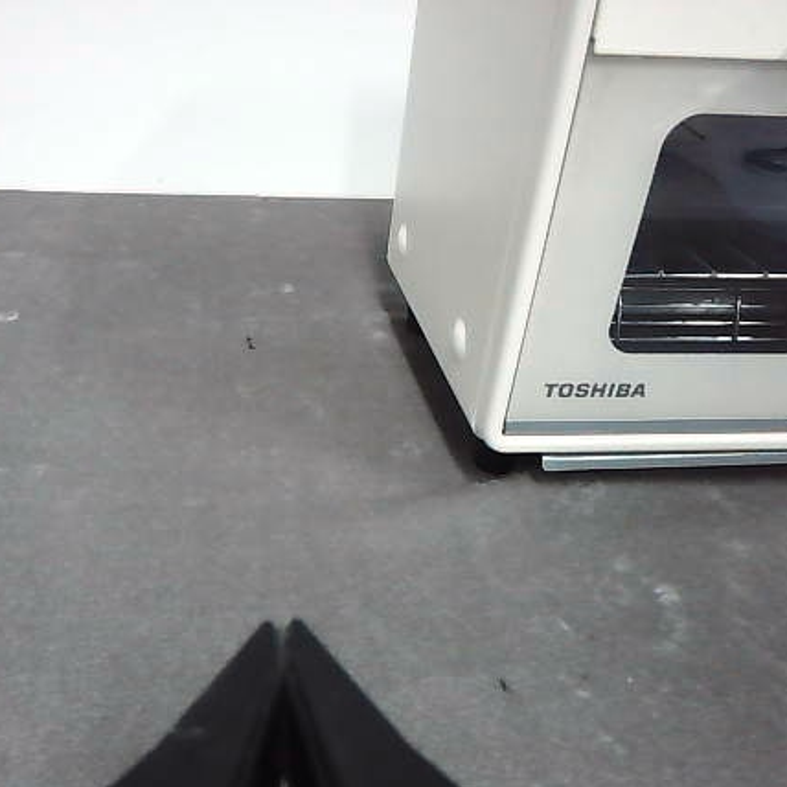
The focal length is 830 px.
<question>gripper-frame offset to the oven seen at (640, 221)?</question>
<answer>124 mm to the right; 40 mm up; 198 mm forward</answer>
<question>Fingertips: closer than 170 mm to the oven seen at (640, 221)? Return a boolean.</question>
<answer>false</answer>
